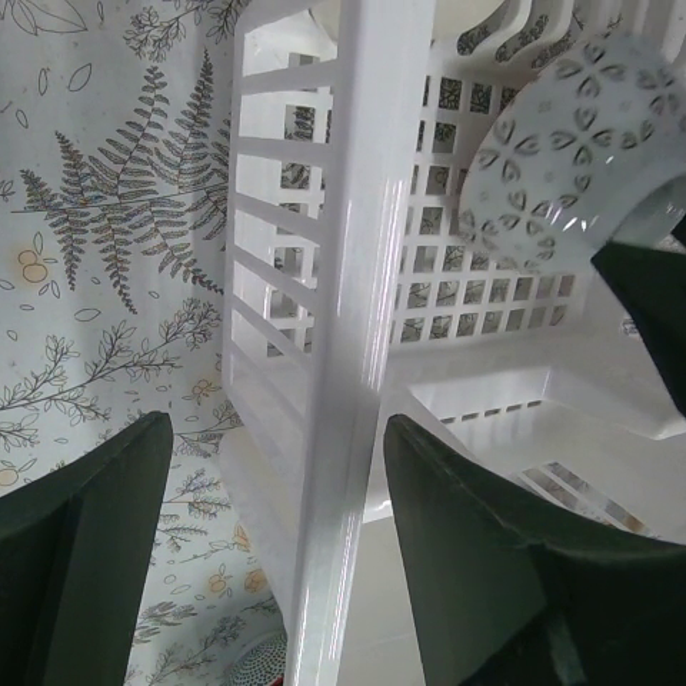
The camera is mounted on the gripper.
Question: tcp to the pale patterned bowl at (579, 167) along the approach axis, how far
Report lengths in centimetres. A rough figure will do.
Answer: Roughly 12 cm ahead of the tips.

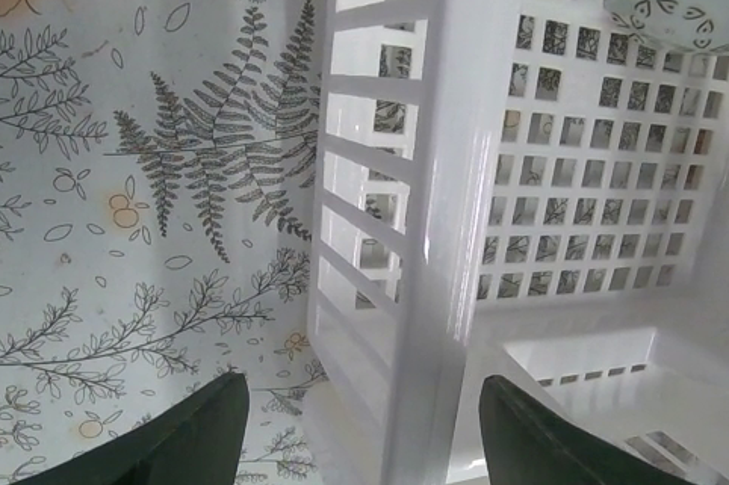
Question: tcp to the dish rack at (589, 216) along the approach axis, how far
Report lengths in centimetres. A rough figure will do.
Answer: Roughly 16 cm ahead of the tips.

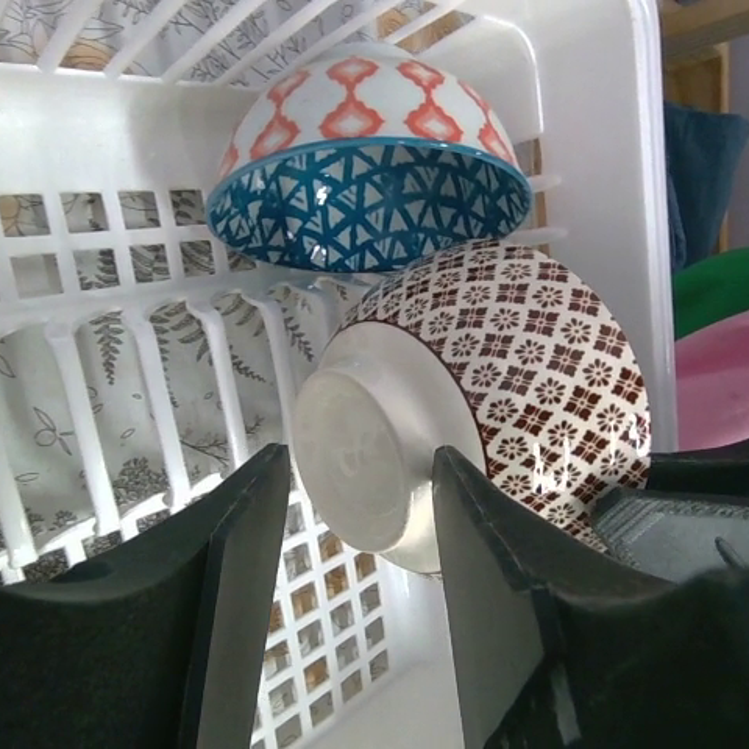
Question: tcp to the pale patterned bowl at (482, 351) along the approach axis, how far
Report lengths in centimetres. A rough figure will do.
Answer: Roughly 2 cm ahead of the tips.

